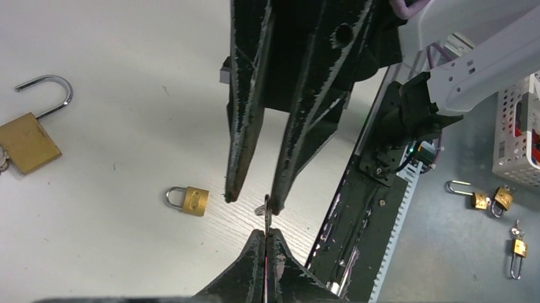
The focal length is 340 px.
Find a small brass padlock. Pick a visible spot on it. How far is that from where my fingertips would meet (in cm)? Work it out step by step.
Where the fingertips would meet: pixel (266, 232), depth ≈ 14.9 cm
Small brass padlock: pixel (195, 202), depth ≈ 47.4 cm
Forward = object depth - fingertip depth = 47.4 - 14.9 = 32.5 cm
Right of the fingertips ≈ -10.3 cm
Down from the fingertips ≈ -0.1 cm
Total distance = sqrt(forward^2 + right^2 + down^2) = sqrt(32.5^2 + (-10.3)^2 + (-0.1)^2) = 34.1 cm
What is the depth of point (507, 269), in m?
0.624
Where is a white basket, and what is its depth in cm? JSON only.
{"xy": [514, 166], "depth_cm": 61.3}
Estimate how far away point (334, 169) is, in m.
0.564
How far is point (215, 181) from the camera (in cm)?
50.0
